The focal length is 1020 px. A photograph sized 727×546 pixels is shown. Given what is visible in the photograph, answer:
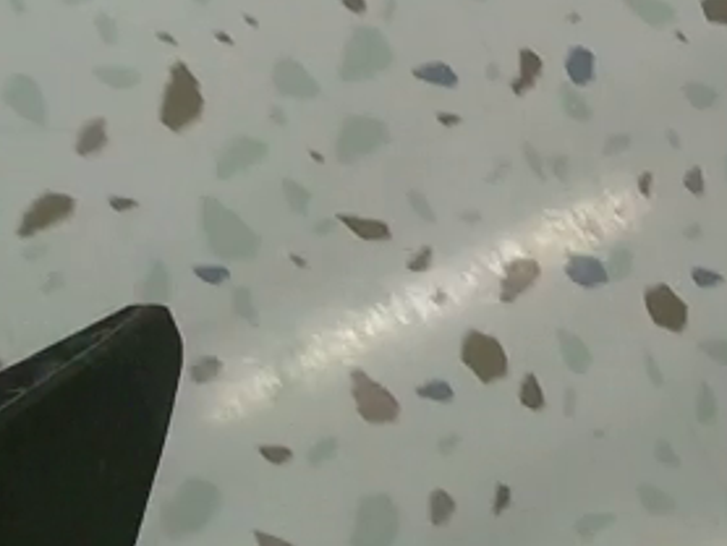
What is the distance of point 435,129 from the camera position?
372mm

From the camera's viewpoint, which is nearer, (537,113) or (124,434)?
(124,434)

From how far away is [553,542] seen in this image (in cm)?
34.6

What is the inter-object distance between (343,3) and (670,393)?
7.35 inches

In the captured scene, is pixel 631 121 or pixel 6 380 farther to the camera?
pixel 631 121

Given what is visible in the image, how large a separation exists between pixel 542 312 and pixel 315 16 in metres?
0.137

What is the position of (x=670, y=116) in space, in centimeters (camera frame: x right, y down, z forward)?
(12.0, -6.1, 38.2)

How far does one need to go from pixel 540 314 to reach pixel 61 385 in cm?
26.1

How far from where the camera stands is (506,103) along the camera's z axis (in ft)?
1.237

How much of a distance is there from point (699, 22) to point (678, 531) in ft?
0.648

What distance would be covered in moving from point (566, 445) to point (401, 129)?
126 mm

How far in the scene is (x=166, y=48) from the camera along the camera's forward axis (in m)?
0.369

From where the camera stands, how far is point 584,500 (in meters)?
0.349

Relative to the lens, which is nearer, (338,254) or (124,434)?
(124,434)

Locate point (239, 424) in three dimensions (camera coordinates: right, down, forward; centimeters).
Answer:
(-3.8, 4.8, 34.5)

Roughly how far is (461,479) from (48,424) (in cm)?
24.7

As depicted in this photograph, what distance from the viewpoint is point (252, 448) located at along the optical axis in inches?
13.51

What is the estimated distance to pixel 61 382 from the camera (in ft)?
0.389

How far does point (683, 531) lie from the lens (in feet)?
1.148

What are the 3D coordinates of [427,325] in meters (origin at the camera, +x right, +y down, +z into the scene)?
(0.023, 0.018, 0.357)

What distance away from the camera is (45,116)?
1.182 ft
